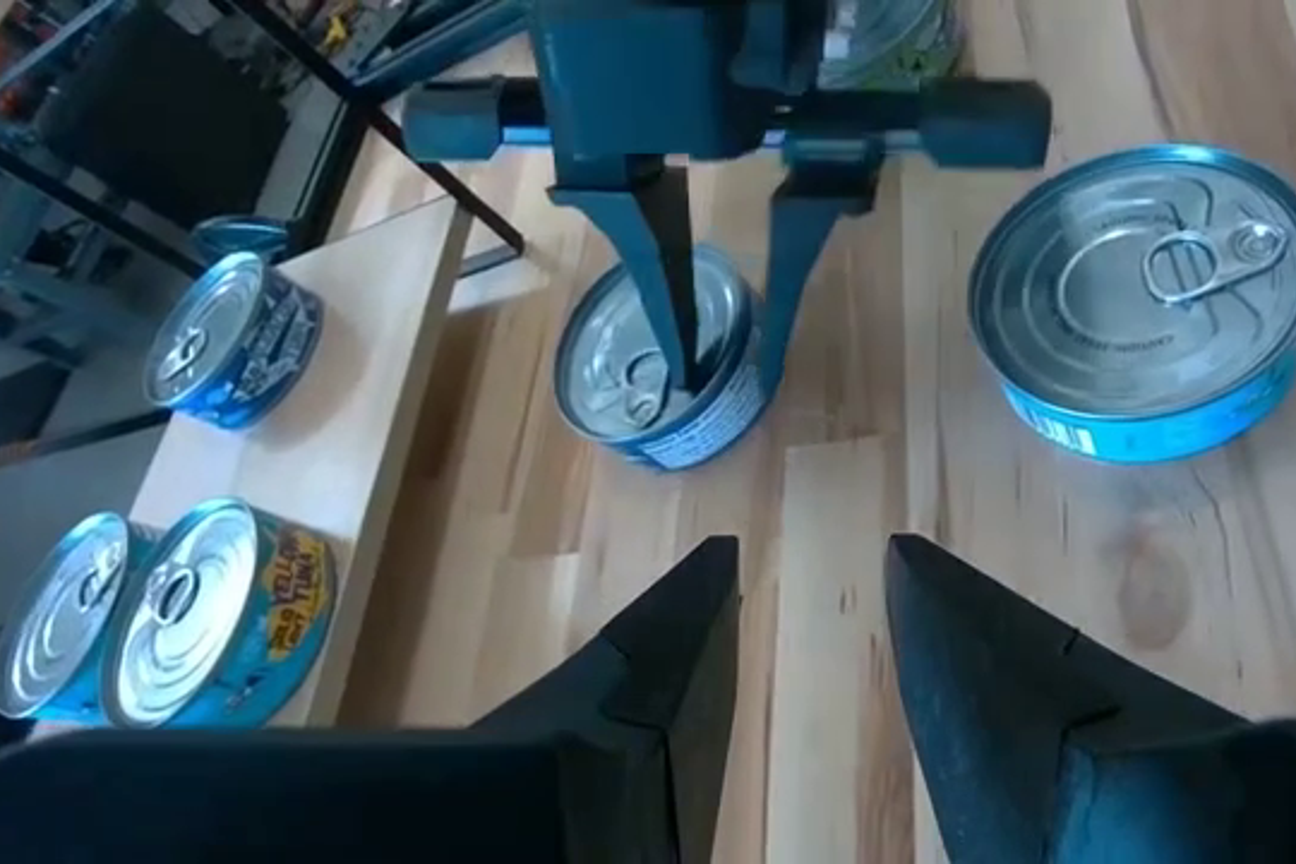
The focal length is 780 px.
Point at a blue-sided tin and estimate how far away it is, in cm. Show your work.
Position in the image: (1148, 265)
Edge pixels: (1085, 164), (1228, 438)
Size in pixels = √((1228 − 1085)² + (438 − 164)²) = 309 px
Physical size ≈ 8.7 cm
Distance = focal length × physical size ÷ size in pixels = 780 × 8.7 ÷ 309 = 22.0 cm
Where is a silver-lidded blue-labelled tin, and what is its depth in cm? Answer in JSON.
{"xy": [668, 428], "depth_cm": 27.0}
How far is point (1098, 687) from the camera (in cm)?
6.4
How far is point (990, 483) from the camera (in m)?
0.235
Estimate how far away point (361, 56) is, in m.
0.589
